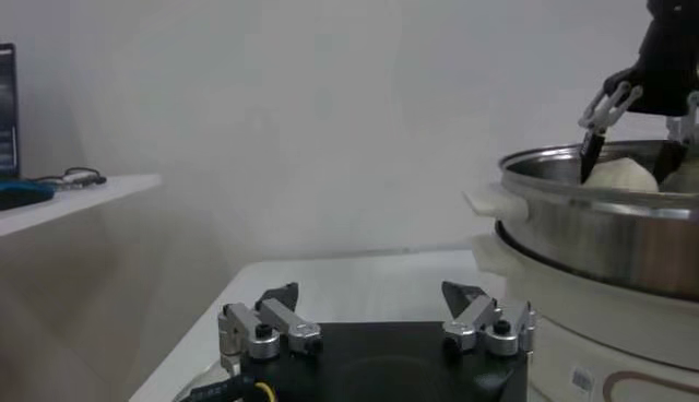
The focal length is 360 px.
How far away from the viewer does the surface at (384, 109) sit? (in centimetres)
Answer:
67.7 cm
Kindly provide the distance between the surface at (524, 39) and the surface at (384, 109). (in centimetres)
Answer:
27.1 cm
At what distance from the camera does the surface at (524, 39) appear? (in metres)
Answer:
0.625 m
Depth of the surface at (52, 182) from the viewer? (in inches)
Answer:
22.1 in
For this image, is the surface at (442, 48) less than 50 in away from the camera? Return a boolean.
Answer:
True
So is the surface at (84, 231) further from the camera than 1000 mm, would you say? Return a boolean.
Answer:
False
